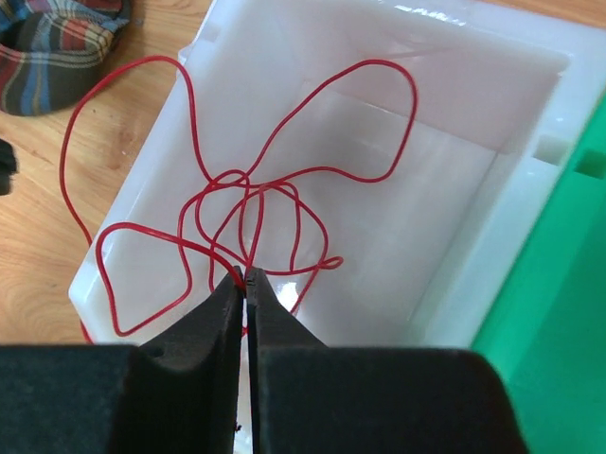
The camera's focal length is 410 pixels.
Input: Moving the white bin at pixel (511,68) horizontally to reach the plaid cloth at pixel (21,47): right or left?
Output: left
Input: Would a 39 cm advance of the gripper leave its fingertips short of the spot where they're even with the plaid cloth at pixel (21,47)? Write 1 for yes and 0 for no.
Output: 0
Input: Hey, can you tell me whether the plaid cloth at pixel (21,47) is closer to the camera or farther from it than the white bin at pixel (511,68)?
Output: farther
